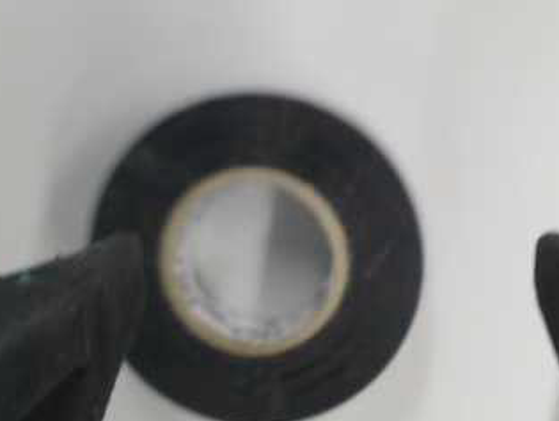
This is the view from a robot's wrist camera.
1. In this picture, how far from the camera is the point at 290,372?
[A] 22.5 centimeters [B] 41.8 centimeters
[A] 22.5 centimeters
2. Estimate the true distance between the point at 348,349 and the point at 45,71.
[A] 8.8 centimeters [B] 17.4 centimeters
[A] 8.8 centimeters
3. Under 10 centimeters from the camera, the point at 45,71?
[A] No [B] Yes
[A] No
